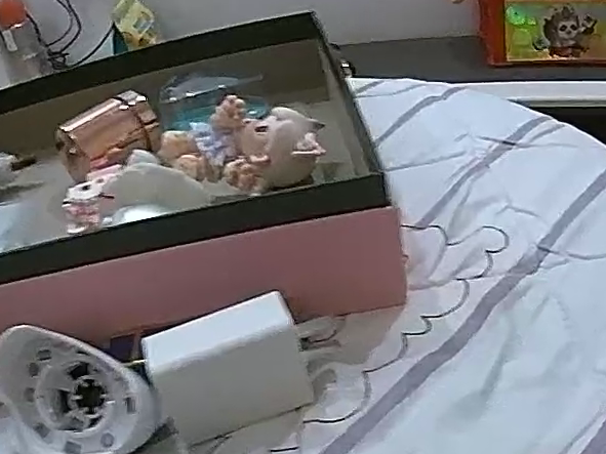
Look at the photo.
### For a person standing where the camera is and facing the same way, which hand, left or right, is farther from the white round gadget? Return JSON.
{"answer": "right"}

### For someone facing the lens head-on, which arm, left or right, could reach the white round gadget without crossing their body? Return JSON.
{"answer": "right"}

